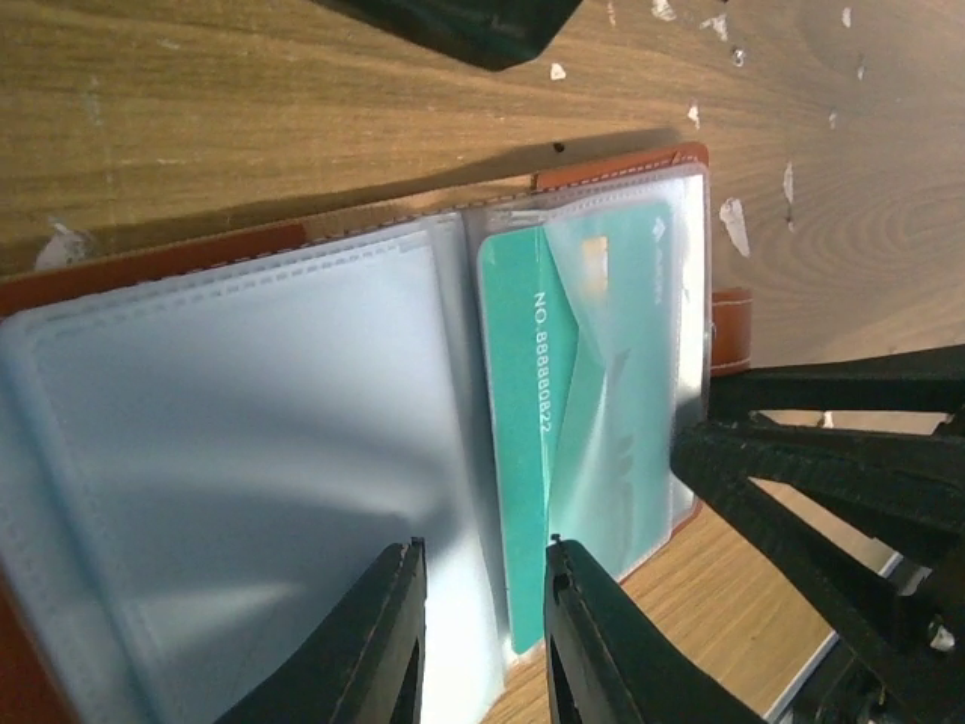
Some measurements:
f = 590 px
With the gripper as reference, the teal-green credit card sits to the right.
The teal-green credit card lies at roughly 4 inches from the camera.
